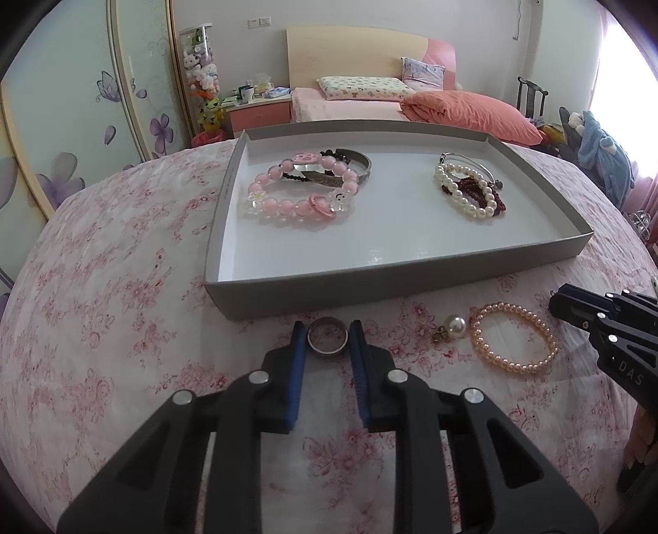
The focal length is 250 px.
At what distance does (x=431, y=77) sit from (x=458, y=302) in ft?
7.470

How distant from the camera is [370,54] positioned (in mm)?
1465

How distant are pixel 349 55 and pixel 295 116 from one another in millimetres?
798

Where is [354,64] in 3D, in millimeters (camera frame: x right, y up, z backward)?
(210, 1626, -1520)

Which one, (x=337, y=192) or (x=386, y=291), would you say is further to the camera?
(x=337, y=192)

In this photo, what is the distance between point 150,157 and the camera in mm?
1089

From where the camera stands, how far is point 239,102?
1459 mm

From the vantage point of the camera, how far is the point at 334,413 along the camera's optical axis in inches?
4.08

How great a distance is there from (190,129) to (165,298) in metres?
2.213

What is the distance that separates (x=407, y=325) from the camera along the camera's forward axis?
0.132 m

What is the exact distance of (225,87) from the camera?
1.518 m

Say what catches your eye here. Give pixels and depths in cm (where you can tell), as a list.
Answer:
- bed [369,106]: 131.4 cm
- silver ring [328,336]
- nightstand [258,110]: 148.9 cm
- peach pearl bracelet [514,339]
- white pearl bracelet [464,193]
- silver bangle [354,169]

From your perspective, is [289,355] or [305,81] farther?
[305,81]

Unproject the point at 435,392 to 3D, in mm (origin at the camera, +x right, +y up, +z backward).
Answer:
(36, -41, -71)

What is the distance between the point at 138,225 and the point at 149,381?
0.157 meters

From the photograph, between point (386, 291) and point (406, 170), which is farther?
point (406, 170)

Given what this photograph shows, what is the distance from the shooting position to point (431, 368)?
11.6 cm

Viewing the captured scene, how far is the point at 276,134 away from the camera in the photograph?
24.5 centimetres
